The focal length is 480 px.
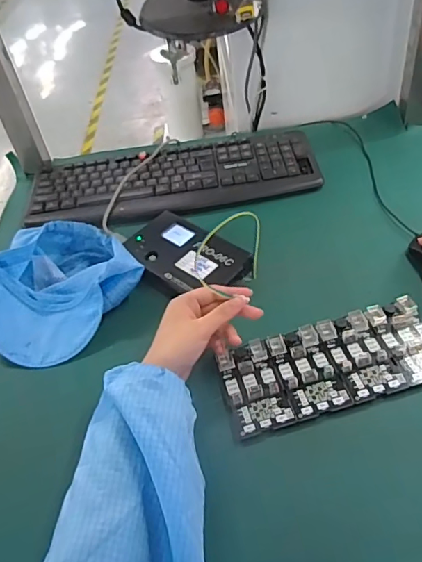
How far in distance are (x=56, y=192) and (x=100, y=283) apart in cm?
25.1

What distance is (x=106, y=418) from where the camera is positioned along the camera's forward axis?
43.2 cm

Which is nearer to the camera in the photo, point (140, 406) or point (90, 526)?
point (90, 526)

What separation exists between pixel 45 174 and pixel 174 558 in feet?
1.933

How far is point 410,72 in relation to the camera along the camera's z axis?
0.716 meters

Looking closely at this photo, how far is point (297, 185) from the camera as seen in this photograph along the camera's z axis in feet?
2.266

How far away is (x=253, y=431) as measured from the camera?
0.459 m

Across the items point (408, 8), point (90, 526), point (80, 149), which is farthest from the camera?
point (80, 149)

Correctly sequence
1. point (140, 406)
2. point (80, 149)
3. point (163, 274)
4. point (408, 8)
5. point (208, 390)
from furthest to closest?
point (80, 149)
point (408, 8)
point (163, 274)
point (208, 390)
point (140, 406)

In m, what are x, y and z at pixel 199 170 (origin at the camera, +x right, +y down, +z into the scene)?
(-0.018, -0.170, 0.717)

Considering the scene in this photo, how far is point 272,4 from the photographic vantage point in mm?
687

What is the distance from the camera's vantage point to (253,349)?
1.712ft

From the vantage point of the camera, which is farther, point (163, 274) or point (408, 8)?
point (408, 8)

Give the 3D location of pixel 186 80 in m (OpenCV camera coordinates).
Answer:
(-0.095, -0.786, 1.822)

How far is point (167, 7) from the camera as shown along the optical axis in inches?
23.55

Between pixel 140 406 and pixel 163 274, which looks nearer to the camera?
pixel 140 406

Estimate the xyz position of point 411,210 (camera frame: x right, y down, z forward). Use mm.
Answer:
(269, -98, 641)

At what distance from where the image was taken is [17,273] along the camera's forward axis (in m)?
0.592

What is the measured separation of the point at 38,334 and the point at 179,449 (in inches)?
9.67

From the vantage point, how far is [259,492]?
17.36 inches

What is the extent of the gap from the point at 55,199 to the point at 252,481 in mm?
487

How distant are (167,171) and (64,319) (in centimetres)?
28.4
